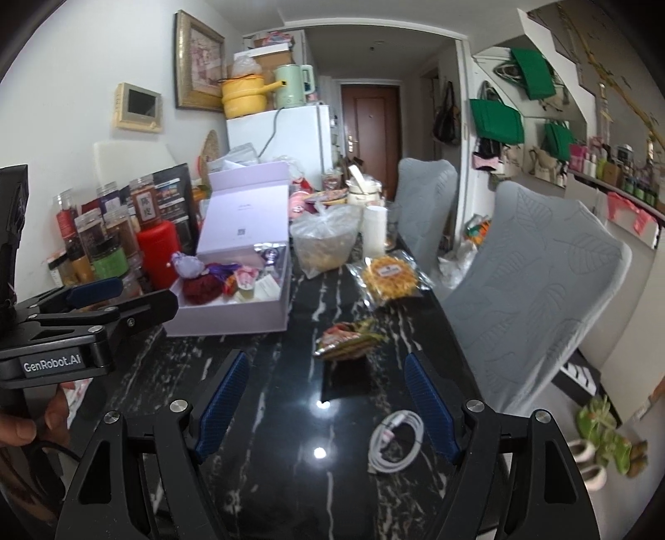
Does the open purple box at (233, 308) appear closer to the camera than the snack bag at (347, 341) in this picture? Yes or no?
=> No
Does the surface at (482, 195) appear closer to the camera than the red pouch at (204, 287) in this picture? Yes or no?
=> No
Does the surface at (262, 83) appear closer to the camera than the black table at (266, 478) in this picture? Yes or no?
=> No
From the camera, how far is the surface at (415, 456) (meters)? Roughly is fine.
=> 0.21 meters
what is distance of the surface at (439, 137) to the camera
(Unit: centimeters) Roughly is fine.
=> 188 centimeters
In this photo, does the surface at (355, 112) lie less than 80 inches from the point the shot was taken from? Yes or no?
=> No
